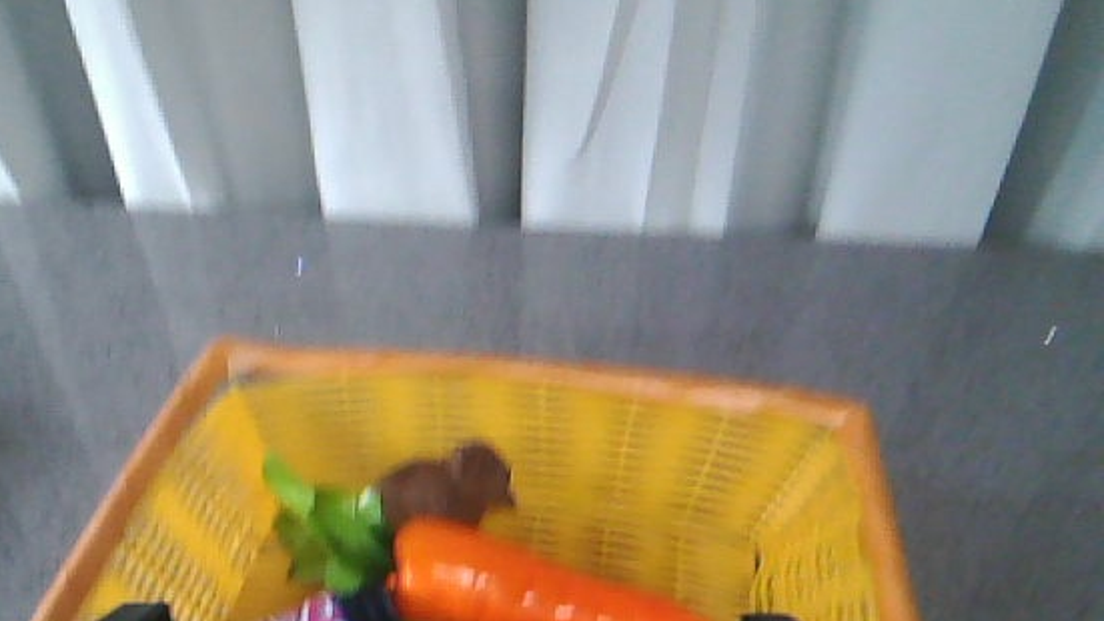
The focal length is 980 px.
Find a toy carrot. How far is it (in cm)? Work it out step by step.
Pixel: (459, 577)
Opposite edges: (395, 564), (697, 616)
Apparent size = sqrt((697 - 395)^2 + (616 - 564)^2) = 306 px
Actual size: about 11.9 cm
Distance = focal length * actual size / apparent size = 980 * 11.9 / 306 = 38.1 cm
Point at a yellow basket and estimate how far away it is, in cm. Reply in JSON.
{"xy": [732, 497], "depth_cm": 43.6}
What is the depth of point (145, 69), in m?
0.58
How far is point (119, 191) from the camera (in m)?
0.70
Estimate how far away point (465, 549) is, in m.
0.37
